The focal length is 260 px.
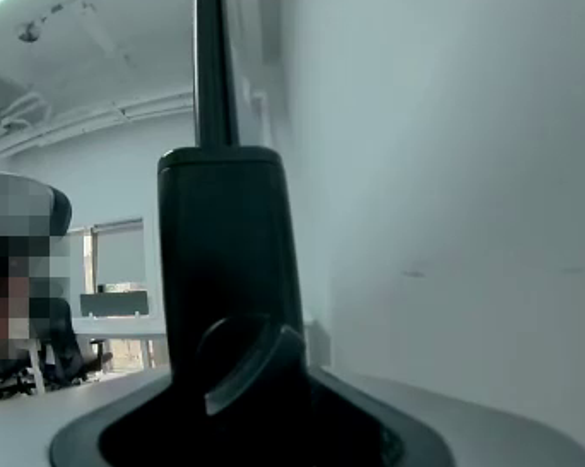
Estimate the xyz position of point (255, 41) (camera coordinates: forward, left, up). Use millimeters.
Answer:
(2120, 284, 1813)

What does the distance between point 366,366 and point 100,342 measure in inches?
79.30

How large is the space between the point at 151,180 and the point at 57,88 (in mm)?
1784

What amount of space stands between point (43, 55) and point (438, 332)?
3676mm

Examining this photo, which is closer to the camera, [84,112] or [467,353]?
[467,353]

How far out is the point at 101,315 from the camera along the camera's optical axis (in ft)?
6.361

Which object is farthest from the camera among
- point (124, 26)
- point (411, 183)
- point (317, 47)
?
point (124, 26)

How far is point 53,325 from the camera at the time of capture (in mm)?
1325

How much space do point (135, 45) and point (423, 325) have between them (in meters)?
3.122

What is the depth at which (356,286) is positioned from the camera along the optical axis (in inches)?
39.81

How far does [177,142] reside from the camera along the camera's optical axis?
2312 millimetres

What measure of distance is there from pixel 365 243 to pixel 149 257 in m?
1.994

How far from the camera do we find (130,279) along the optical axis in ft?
7.139

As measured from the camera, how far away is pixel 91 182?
2217mm

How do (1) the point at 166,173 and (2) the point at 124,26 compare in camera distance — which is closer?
(1) the point at 166,173

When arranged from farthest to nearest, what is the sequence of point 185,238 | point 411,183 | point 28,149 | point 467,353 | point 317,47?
point 28,149, point 317,47, point 411,183, point 467,353, point 185,238

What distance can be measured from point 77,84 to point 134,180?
1.467m

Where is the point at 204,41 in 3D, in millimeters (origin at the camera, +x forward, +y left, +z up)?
(103, 38, 92)

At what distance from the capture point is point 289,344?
0.325ft

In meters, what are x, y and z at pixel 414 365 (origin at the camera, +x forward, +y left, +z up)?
(0.594, -0.317, -0.324)

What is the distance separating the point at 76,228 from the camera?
2.150 meters

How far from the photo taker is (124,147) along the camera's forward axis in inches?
89.58
